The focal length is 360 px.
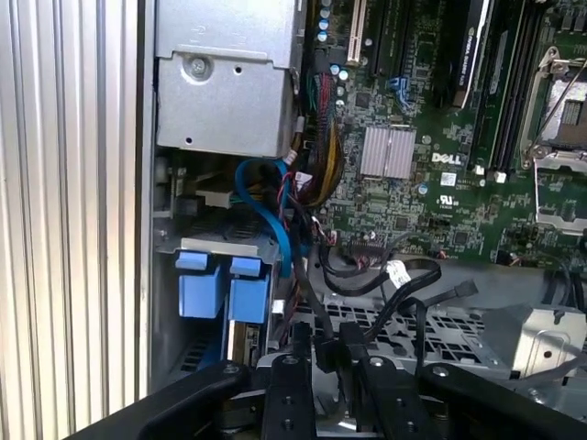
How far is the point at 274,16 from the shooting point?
170mm

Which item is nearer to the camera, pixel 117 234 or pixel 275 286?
pixel 275 286

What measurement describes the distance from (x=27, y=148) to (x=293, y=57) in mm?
312

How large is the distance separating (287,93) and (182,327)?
192 mm

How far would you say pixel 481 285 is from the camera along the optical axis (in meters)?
0.358

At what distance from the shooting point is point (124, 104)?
0.344 m

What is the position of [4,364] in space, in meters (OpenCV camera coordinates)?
(-0.329, 0.159, 0.407)

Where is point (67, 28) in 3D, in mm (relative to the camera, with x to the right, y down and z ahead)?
(-209, -180, 330)

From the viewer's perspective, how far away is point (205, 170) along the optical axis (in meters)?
0.244

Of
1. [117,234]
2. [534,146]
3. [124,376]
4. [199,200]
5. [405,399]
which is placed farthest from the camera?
[124,376]

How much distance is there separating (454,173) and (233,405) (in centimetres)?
29.2

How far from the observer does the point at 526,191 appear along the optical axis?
32.6cm

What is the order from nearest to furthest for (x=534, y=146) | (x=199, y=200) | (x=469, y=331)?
(x=199, y=200), (x=534, y=146), (x=469, y=331)

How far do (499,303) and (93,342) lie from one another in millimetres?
434

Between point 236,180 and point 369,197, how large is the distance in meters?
0.131

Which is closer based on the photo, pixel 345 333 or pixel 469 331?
pixel 345 333

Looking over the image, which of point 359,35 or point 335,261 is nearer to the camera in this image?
point 359,35

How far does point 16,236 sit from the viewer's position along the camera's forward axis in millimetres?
374

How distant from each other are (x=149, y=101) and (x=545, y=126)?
0.305m

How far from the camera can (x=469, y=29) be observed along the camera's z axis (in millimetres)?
238

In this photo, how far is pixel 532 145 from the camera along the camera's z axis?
0.311 meters

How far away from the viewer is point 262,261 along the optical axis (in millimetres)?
212

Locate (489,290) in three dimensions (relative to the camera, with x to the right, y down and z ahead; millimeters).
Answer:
(194, 66, 359)
